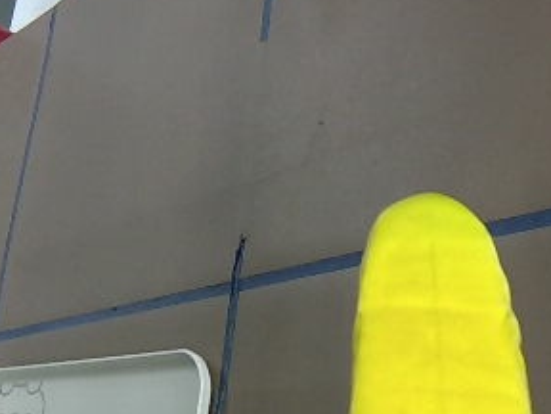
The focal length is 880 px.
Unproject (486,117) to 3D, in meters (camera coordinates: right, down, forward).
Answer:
(0.125, -0.053, 0.521)

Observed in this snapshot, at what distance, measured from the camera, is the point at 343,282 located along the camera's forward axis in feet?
1.868

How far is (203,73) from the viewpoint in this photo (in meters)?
0.784

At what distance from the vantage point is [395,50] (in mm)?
602

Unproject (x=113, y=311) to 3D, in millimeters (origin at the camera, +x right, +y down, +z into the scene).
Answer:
(-139, 91, 778)

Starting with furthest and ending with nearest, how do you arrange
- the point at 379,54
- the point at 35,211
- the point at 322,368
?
1. the point at 35,211
2. the point at 379,54
3. the point at 322,368

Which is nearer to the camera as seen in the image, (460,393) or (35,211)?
(460,393)

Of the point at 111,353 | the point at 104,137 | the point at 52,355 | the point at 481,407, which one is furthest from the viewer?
the point at 104,137

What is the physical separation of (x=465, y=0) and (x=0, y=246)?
629 mm

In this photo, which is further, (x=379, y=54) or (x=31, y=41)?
(x=31, y=41)

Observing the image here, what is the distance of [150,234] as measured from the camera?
0.772 meters

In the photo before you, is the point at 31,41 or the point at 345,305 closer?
the point at 345,305

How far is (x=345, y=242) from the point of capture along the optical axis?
580mm

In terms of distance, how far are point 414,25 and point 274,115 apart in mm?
139

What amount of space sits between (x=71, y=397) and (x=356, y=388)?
69.0 centimetres

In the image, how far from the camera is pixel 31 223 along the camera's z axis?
0.959m

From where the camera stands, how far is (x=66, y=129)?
0.964 meters

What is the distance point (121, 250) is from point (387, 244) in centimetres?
66.7

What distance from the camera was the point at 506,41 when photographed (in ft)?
1.733

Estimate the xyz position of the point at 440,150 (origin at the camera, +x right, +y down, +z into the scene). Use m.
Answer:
(0.101, -0.035, 0.540)

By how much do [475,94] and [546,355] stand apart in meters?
0.173

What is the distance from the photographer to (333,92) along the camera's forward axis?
25.14 inches

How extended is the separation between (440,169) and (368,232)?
6.6cm
